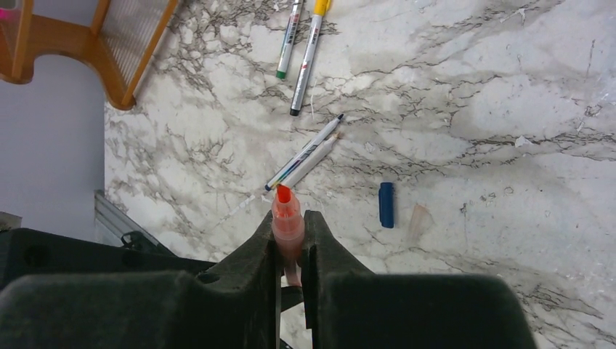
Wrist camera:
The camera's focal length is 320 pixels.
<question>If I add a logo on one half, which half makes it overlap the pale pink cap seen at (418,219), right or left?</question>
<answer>right</answer>
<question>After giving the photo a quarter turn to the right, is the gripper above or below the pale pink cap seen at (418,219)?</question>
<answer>above</answer>
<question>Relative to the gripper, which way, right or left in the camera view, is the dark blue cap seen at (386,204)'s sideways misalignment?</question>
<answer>right</answer>
